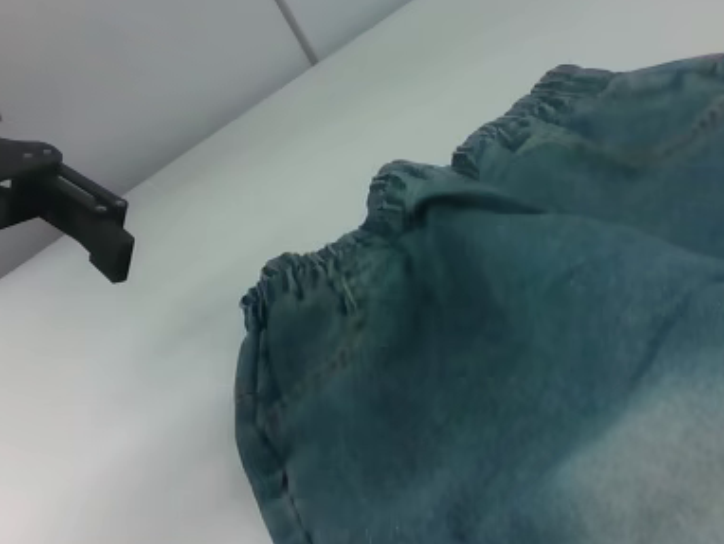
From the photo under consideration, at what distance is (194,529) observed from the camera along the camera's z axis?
0.508 meters

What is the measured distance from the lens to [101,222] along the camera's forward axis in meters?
0.484

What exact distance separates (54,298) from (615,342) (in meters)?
0.480

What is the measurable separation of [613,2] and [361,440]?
15.52 inches

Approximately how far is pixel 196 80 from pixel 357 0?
15.2 cm

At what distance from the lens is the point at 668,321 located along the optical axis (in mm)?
445

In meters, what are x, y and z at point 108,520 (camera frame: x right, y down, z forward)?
(-0.120, 0.118, 0.550)

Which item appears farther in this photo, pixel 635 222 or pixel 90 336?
pixel 90 336

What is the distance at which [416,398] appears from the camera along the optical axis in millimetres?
500

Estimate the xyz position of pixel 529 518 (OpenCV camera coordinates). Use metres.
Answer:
(0.059, 0.087, 0.410)

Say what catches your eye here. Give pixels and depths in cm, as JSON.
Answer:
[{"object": "waist", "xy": [366, 226], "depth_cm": 62.9}]

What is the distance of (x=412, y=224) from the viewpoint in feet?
1.965

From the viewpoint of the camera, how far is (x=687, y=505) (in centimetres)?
38.1

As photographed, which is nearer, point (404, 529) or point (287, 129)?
point (404, 529)

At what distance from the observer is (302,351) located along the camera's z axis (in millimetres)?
577

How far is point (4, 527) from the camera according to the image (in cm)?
59.0

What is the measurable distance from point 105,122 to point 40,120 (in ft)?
0.164

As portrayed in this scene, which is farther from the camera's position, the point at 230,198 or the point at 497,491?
the point at 230,198
